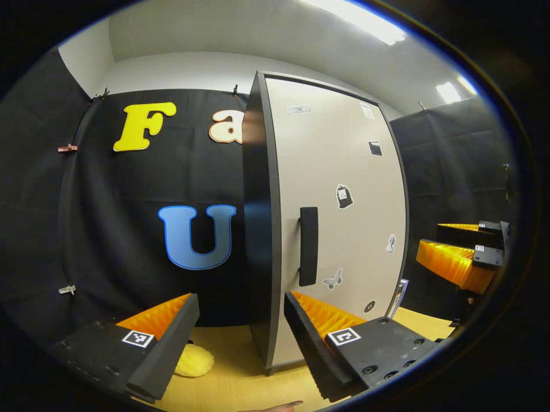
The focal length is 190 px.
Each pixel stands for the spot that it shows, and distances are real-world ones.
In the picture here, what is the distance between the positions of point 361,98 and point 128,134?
90.4 centimetres

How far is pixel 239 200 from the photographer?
2.519ft

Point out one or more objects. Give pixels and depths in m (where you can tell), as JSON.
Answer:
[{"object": "handle", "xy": [309, 246], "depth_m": 0.267}, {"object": "wooden table", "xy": [240, 377]}, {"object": "small card", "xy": [400, 294]}, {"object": "tall cabinet", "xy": [332, 189], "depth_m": 0.321}, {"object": "round yellow coaster", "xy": [194, 360]}]

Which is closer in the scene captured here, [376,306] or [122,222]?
[376,306]

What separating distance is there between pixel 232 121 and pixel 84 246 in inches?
38.62

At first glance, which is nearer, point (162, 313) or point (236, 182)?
point (162, 313)

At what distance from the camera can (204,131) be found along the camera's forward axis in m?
0.74

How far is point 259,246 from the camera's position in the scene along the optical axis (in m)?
0.38

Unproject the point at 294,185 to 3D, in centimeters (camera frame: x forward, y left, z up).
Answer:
(30.5, -3.4, 3.8)

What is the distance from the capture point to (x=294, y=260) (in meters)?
0.30

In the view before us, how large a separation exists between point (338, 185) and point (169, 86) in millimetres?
1021

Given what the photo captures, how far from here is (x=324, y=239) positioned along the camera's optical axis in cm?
30.9

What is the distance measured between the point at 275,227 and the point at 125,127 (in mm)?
839

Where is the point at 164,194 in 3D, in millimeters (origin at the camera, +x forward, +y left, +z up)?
(633, 438, 53)

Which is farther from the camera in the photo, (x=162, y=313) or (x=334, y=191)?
(x=334, y=191)

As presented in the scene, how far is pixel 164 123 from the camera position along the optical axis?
2.125 feet

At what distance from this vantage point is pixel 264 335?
1.054ft

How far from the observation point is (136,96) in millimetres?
573
